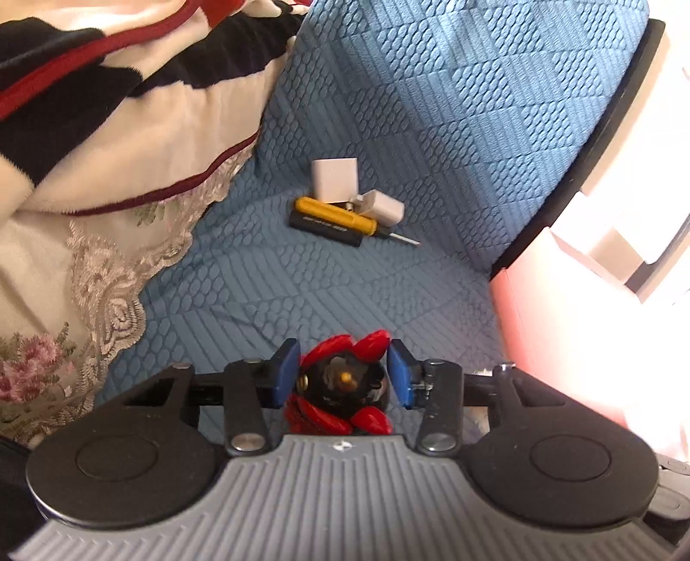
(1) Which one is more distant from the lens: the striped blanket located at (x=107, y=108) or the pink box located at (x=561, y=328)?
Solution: That would be the pink box.
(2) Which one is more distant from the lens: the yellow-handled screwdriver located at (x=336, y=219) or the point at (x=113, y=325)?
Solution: That would be the yellow-handled screwdriver located at (x=336, y=219).
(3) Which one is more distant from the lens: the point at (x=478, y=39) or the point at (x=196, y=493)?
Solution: That would be the point at (x=478, y=39).
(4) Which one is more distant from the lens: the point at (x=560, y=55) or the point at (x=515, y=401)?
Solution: That would be the point at (x=560, y=55).
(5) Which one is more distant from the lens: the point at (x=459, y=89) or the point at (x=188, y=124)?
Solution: That would be the point at (x=459, y=89).
